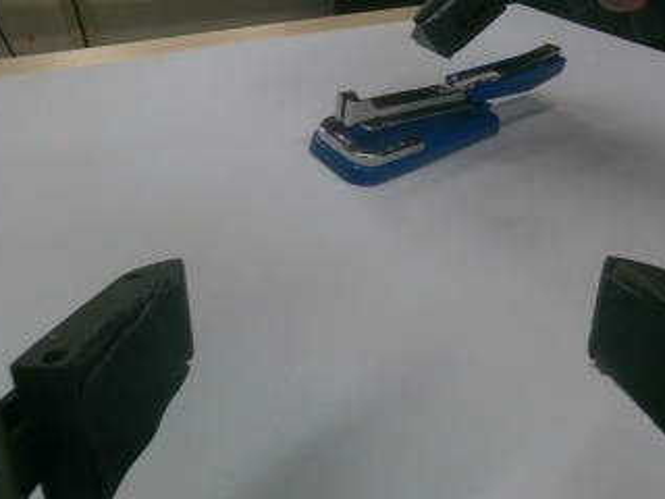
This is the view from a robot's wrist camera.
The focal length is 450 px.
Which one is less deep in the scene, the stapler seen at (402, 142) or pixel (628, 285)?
pixel (628, 285)
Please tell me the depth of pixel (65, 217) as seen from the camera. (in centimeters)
21.7
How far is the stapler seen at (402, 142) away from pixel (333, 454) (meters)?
0.178
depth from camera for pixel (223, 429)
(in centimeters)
14.7
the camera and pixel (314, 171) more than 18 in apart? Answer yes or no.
no
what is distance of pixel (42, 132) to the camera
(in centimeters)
27.1
